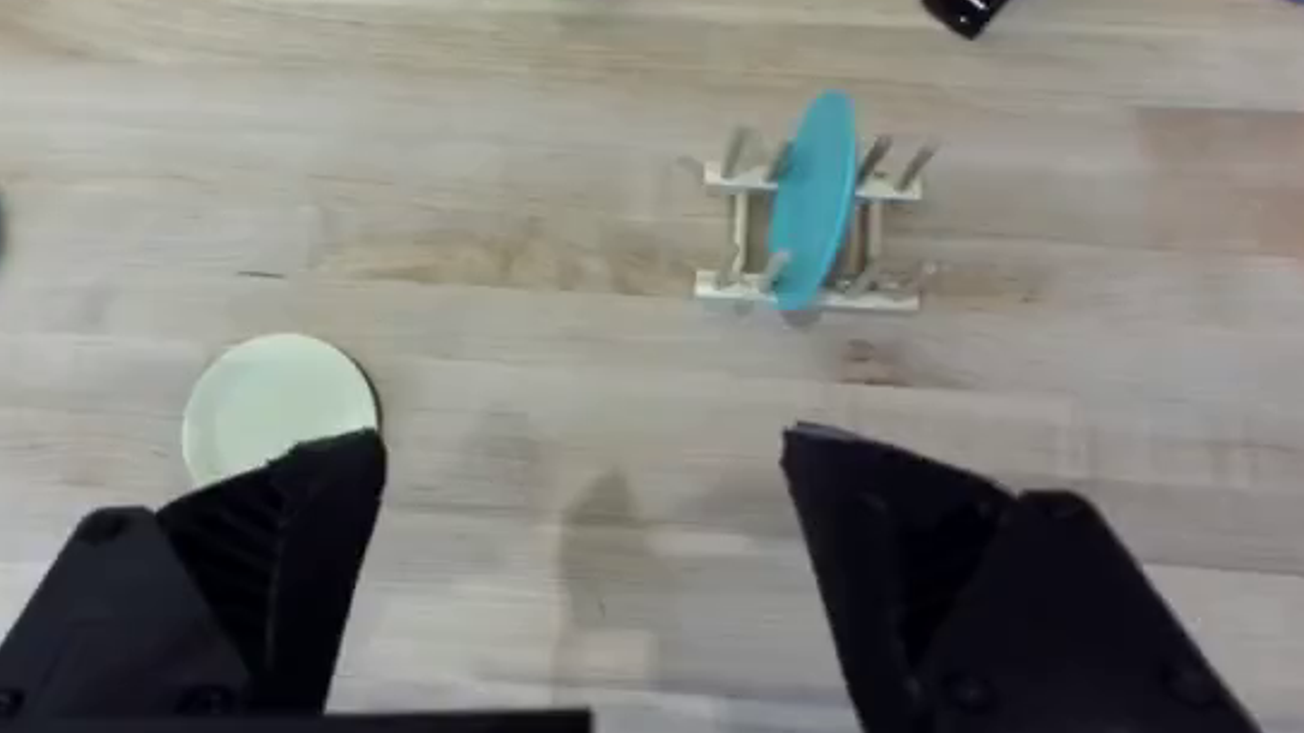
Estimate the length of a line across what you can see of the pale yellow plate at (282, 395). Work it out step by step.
Real size ≈ 10.8 cm
Opposite edges: (184, 428), (356, 368)
Apparent size = √((356 − 184)² + (428 − 368)²) = 182 px
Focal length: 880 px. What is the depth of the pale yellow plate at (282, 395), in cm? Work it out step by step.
Depth = focal length × real size / apparent size = 880 × 10.8 / 182 = 52.2 cm
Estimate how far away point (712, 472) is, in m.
0.504
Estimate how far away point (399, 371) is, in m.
0.523
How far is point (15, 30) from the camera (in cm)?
57.4
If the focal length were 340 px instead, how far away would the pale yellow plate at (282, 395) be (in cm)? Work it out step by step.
Depth = focal length × real size / apparent size = 340 × 10.8 / 182 = 20.2 cm
